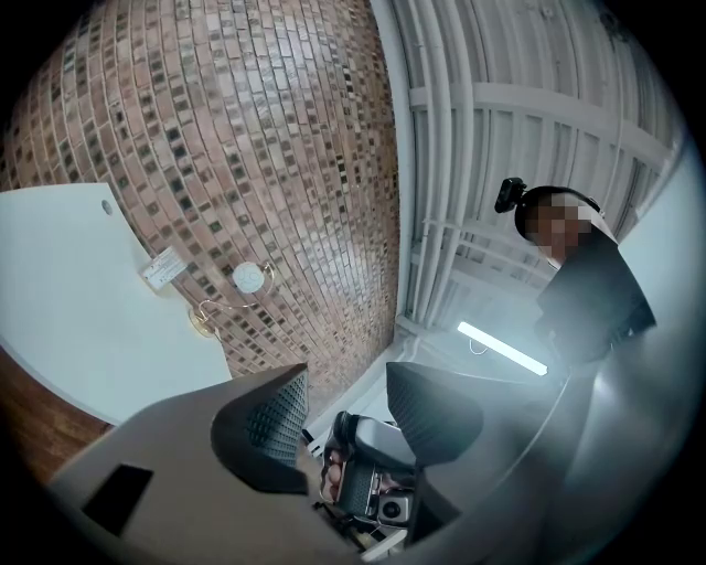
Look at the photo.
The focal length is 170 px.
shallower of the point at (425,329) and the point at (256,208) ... the point at (256,208)
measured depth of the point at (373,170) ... 101.1 cm
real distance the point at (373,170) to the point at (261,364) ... 155.9 cm
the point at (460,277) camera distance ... 168.9 cm
